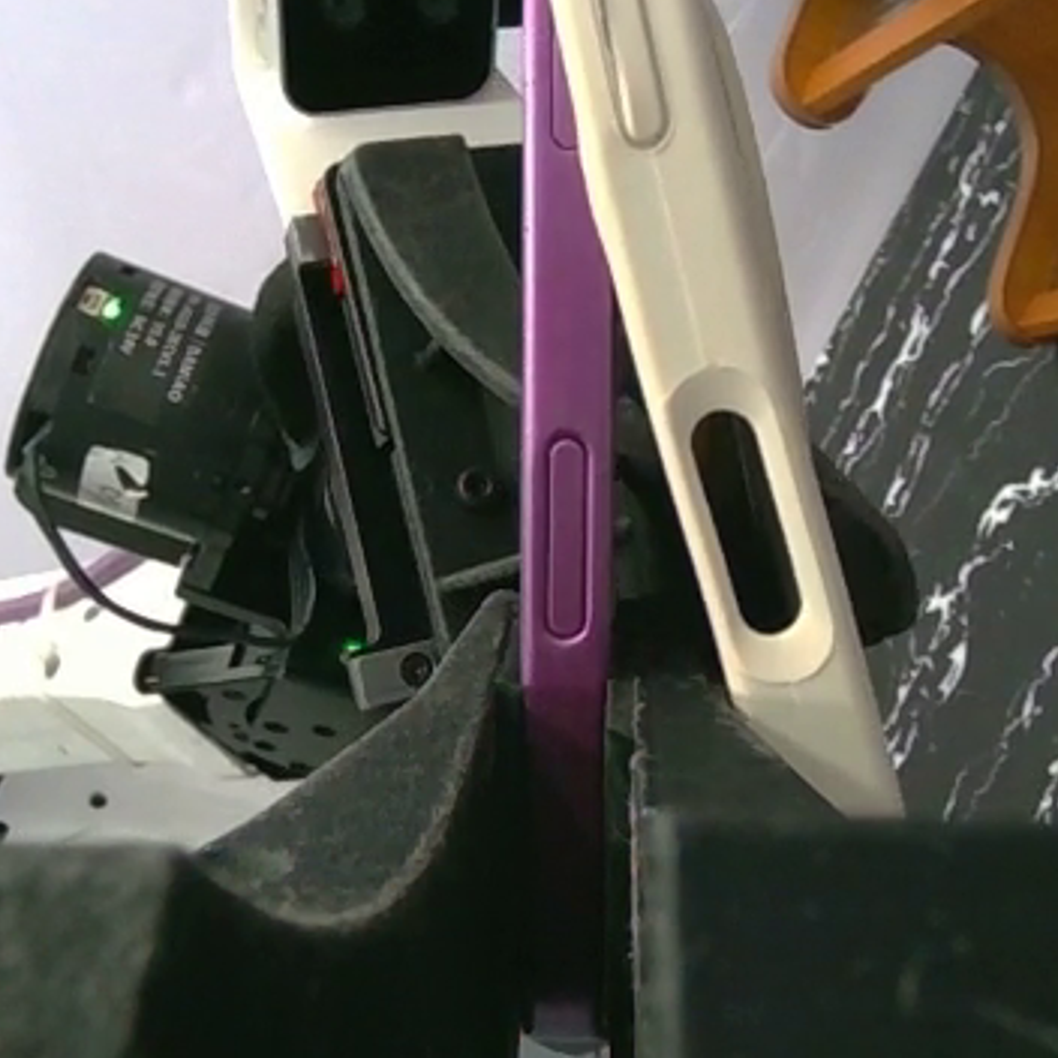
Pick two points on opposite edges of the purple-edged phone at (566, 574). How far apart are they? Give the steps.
True size ≈ 8.4 cm
Edge pixels: (564, 1038), (569, 100)
Size in the image = √((569 - 564)² + (1038 - 100)²) = 938 px
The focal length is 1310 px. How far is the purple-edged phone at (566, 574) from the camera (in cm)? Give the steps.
Depth = focal length · true size / size in the image = 1310 · 8.4 / 938 = 11.7 cm
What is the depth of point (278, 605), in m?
0.322
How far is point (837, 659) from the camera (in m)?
0.116
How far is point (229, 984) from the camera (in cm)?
4.1
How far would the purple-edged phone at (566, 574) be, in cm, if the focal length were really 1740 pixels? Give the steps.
Depth = focal length · true size / size in the image = 1740 · 8.4 / 938 = 15.6 cm
